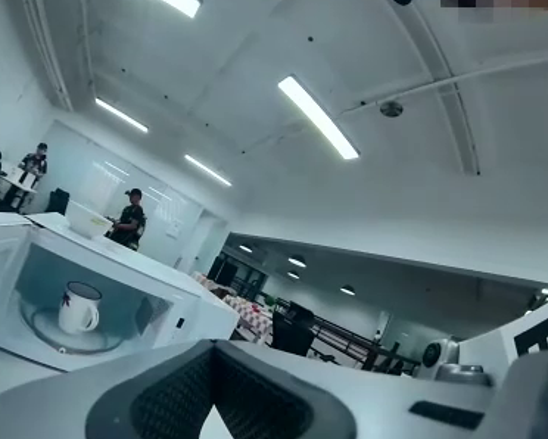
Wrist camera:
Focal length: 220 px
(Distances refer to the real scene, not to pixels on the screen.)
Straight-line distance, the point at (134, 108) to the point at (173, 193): 2.3 metres.
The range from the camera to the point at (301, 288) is 5.5 metres.
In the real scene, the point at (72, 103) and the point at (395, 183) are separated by 6.7 metres, point to point.
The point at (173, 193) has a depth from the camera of 5.0 metres.
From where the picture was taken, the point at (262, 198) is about 5.4 metres away.
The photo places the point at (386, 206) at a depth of 3.2 metres.
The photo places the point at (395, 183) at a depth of 3.3 metres.
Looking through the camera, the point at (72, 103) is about 3.6 metres away.
